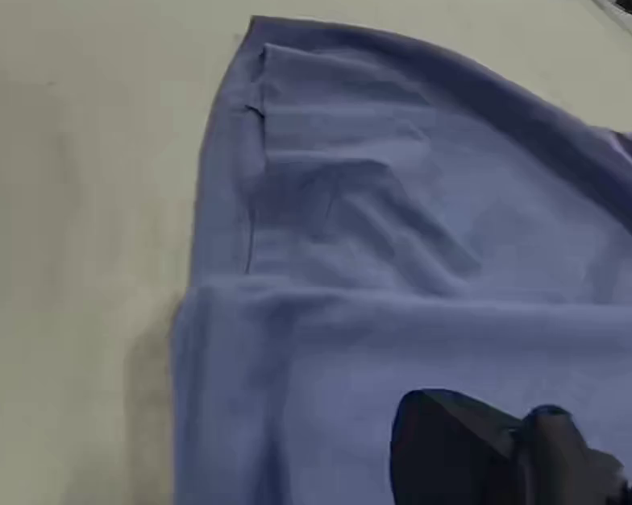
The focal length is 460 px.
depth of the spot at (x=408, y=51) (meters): 0.287
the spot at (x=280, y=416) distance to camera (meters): 0.156
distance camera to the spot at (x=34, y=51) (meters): 0.226
